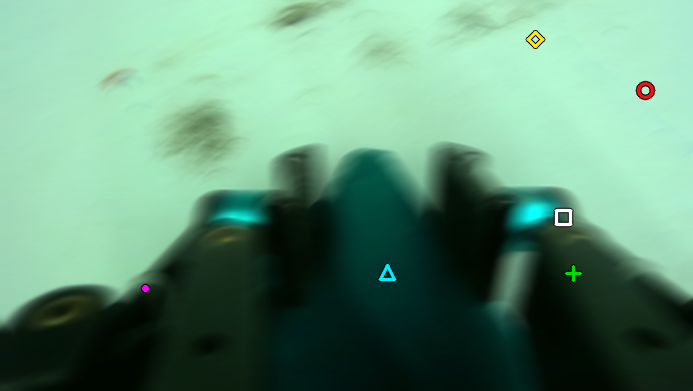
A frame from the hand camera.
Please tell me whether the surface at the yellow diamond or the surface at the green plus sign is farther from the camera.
The surface at the yellow diamond.
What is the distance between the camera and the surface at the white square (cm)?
About 8.0cm.
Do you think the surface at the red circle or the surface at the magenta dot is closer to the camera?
The surface at the magenta dot.
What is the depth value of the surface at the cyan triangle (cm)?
About 9.2cm.
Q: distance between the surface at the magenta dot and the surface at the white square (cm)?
About 8.6cm.
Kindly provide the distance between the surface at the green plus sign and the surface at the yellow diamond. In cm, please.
About 10.4cm.
